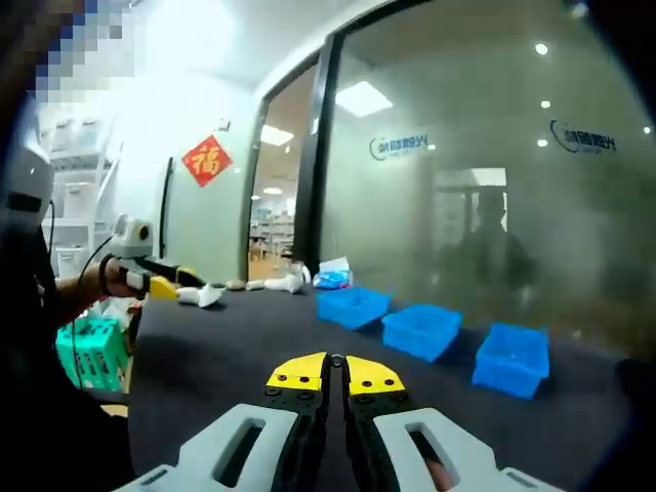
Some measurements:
Taking point (411, 173) as the closer one, how much farther is point (169, 140) (m)? Roughly is fine. Number only.
Answer:
0.52
Give me the depth of point (276, 213). Give it in m. Roughly is fine. Number only.
Answer:
1.79
Is the camera more than 0.87 m away from point (479, 311)? Write 1 for yes and 0 for no.
Answer:
0
Please determine how far apart point (276, 213) and point (442, 282) are. Give it in m. Roughly is fine. Number only.
Answer:
1.53
Which one is closer up, point (244, 85) or point (449, 209)?
Answer:
point (449, 209)
Please report the distance between the lens and point (442, 282). Give it in m. Roughly is fine. Number only.
Answer:
0.58
Point (169, 140) to point (479, 311), how far (m)? Roughly is fine. Number only.
Answer:
2.14
